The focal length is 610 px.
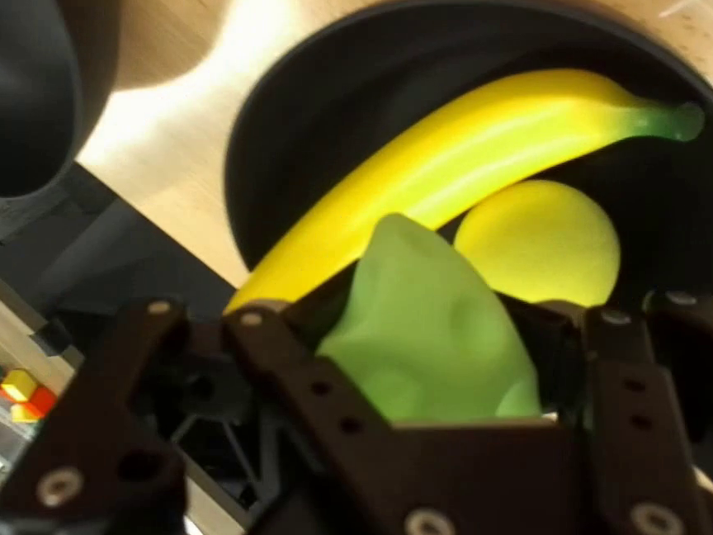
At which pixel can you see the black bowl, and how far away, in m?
[301, 133], 0.244 m

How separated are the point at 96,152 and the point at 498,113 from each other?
0.773ft

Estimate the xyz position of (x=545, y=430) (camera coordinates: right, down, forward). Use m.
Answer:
(0.028, 0.025, 0.095)

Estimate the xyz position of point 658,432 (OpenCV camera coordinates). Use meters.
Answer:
(0.041, 0.022, 0.087)

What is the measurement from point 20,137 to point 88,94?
9.8cm

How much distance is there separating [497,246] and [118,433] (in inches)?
6.48

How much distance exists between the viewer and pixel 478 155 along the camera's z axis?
207 millimetres

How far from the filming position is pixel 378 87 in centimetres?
24.0

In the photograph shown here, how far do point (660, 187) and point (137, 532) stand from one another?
0.687 ft

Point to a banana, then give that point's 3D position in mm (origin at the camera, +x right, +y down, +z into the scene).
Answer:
(466, 144), at (36, -41, 206)

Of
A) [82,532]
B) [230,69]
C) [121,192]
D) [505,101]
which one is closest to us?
[82,532]

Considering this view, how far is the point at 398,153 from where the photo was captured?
0.710ft

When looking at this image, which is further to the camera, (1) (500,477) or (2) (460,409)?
(2) (460,409)

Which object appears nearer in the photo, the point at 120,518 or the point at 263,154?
the point at 120,518

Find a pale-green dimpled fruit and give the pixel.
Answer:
[425,323]

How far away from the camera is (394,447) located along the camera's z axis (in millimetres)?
81

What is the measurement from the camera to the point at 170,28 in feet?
0.89

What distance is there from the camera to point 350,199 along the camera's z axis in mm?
222

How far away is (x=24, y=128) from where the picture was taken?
0.29m

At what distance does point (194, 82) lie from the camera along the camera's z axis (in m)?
0.28
